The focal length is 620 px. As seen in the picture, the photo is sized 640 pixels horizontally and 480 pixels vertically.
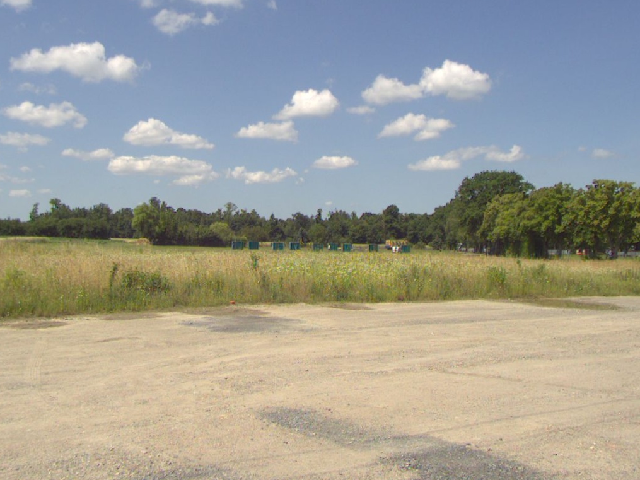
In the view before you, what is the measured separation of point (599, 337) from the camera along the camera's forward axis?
12.1 meters

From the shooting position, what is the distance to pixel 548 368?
8936 mm

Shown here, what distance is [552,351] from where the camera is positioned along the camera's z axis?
10446 mm

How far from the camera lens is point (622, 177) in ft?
274

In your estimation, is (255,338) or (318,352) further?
(255,338)

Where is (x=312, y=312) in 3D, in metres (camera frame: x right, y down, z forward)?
(-0.23, 1.70, 15.22)

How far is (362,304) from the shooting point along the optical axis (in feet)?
58.5

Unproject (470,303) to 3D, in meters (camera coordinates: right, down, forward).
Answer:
(4.34, 1.81, 19.13)

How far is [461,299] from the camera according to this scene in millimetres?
20471

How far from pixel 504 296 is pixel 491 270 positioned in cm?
181

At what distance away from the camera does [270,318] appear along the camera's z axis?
13906 mm

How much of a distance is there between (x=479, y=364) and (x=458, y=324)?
4.77 metres

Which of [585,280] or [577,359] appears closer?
[577,359]

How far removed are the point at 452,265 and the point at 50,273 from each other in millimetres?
17978

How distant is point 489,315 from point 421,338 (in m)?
4.68

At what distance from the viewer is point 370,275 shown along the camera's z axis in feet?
69.8

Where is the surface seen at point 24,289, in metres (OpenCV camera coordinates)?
(-6.95, 1.13, 13.81)

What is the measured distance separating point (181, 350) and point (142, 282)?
24.0ft

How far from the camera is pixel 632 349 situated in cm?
1081

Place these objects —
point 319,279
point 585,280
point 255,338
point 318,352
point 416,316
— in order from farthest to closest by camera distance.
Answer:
1. point 585,280
2. point 319,279
3. point 416,316
4. point 255,338
5. point 318,352

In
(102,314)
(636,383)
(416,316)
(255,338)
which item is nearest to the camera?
(636,383)

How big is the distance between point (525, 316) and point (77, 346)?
1083cm

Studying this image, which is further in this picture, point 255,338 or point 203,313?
point 203,313
